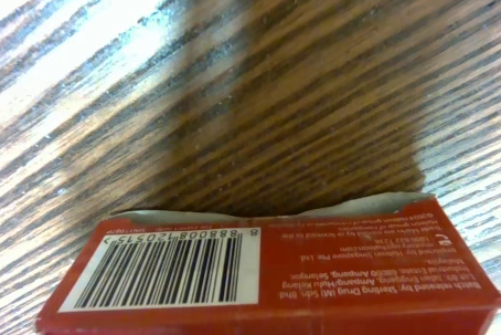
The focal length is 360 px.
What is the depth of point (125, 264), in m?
0.064
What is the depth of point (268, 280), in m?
0.058
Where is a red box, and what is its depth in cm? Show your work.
Location: (285, 301)
Opposite edges: (50, 297), (495, 290)
Size in the image = sqrt((495 - 50)**2 + (297 - 290)**2) = 445 px
Real size ~ 7.0 cm
Distance from the camera = focal length * real size / size in the image = 360 * 7.0 / 445 = 5.7 cm
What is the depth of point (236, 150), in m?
0.072
